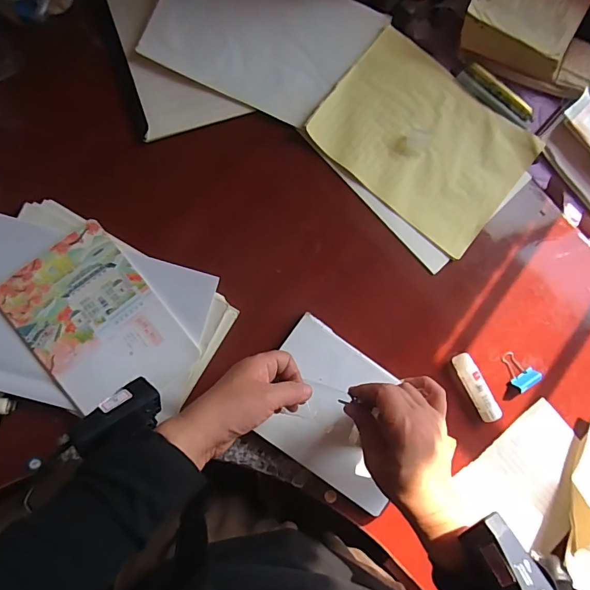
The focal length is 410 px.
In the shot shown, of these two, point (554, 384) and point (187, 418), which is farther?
point (554, 384)

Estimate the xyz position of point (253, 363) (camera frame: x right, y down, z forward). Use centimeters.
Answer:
(-3.9, 6.4, 37.6)

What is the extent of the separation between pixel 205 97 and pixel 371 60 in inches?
8.51

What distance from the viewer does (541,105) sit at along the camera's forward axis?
544 mm

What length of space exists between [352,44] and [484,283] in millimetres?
350

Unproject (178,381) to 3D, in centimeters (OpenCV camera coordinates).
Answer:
(-13.2, 9.9, 46.1)

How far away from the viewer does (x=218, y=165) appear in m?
0.501

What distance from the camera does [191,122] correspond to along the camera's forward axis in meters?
0.501

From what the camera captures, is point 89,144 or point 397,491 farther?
point 89,144

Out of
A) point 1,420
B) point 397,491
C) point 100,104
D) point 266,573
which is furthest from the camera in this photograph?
point 100,104

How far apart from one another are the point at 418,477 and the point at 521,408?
0.823 ft

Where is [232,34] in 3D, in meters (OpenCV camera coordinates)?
(-0.077, -0.322, 0.510)

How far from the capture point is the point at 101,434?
311mm

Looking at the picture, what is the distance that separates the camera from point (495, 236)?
20.63 inches

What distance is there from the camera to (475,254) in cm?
51.9

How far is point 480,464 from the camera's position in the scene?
0.491 meters

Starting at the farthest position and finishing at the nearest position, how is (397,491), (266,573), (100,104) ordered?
(100,104) → (397,491) → (266,573)

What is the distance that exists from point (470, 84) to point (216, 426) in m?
0.518

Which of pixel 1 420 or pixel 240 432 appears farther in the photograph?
pixel 1 420

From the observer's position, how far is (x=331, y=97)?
20.05 inches

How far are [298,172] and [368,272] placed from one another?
5.96 inches

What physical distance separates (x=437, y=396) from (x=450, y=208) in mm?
258

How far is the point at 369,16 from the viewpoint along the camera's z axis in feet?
1.746
